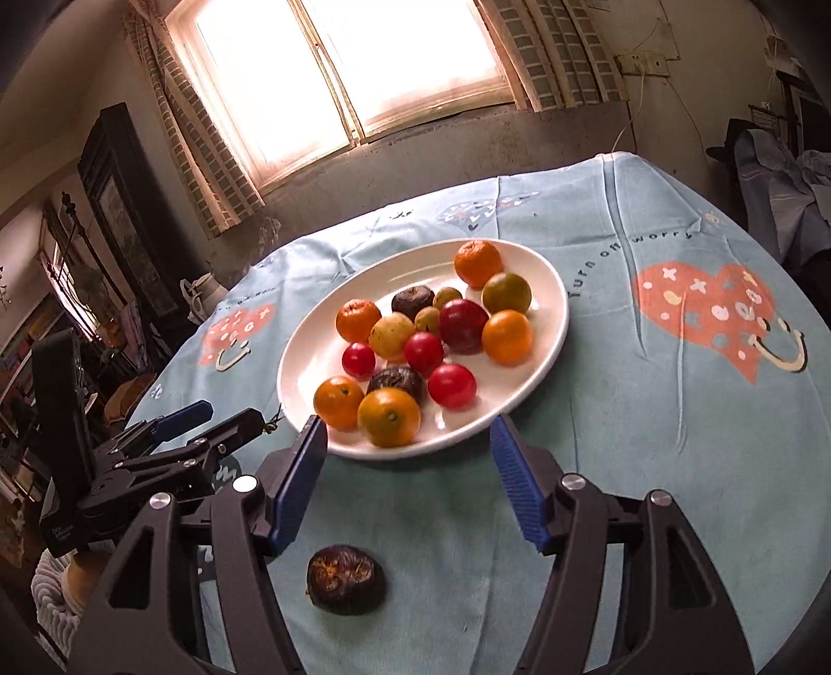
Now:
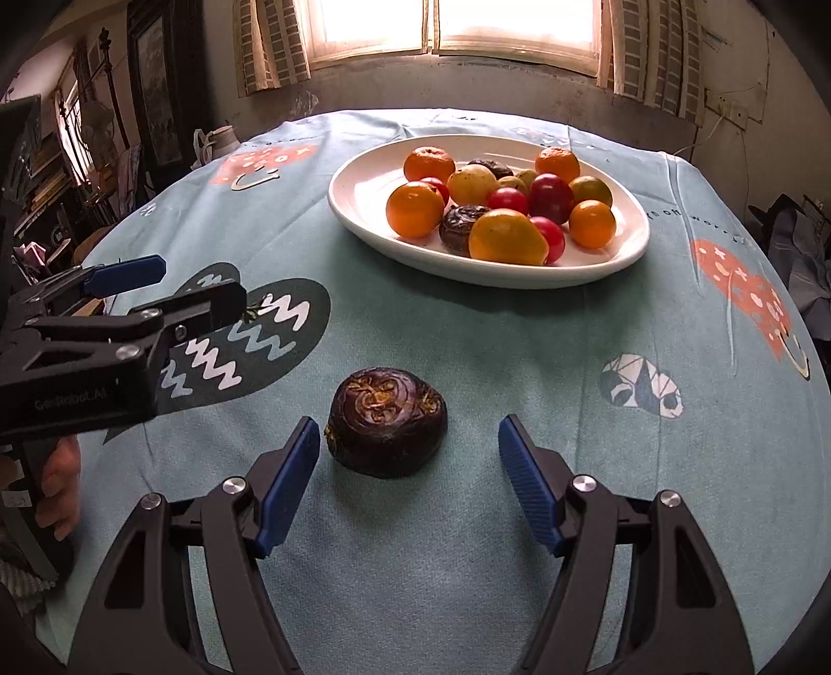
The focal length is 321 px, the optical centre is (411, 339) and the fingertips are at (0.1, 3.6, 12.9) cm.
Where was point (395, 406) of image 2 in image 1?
[337, 577]
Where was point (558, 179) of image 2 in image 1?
[463, 300]
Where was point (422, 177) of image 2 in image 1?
[352, 337]
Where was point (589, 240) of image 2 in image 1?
[507, 357]
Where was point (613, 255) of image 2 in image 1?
[535, 359]
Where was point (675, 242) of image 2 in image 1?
[614, 293]
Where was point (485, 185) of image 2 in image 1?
[398, 337]
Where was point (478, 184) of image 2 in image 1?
[391, 339]
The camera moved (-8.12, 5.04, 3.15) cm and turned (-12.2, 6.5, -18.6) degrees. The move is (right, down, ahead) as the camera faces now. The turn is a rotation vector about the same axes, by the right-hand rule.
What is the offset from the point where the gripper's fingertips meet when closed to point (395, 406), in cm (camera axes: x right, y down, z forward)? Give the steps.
Same point in image 1: (337, 577)
Lens distortion: too large to triangulate
Depth by eye: about 11.3 cm
Right of the camera = (x - centre x) * depth / focal length = (395 - 411) * 11.3 / 321 = -0.6 cm
Down from the camera = (y - centre y) * depth / focal length = (406 - 339) * 11.3 / 321 = 2.4 cm
Offset = (right, down, depth) - fingertips = (-0.6, 2.4, 11.3) - (0.1, 3.6, 12.9) = (-0.7, -1.2, -1.6) cm
Between the fingers? maybe
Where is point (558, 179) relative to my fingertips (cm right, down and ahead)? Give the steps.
Same point in image 1: (463, 300)
Lens distortion: too large to triangulate
Depth by eye: about 19.2 cm
Right of the camera: about 10.5 cm
Down from the camera: about -11.5 cm
Offset = (right, down, depth) - fingertips = (10.5, -11.5, 19.2) - (0.1, 3.6, 12.9) = (10.4, -15.1, 6.3) cm
Between the fingers? no
